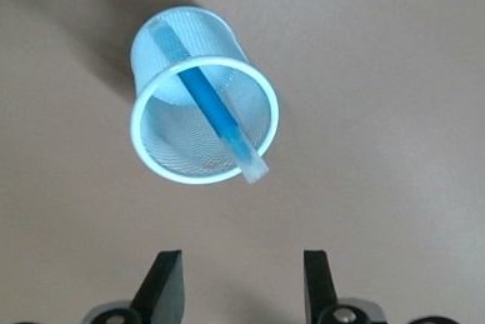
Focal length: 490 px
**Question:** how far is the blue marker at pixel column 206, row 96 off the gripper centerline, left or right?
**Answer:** Estimate: 30 mm to the left.

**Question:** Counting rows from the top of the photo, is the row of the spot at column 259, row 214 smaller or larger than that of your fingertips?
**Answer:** The row number is smaller for the spot at column 259, row 214.

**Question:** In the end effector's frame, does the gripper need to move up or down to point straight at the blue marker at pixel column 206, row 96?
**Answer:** Go up.

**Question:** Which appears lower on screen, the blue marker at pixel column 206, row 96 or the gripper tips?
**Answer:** The gripper tips are lower in the 2D image.

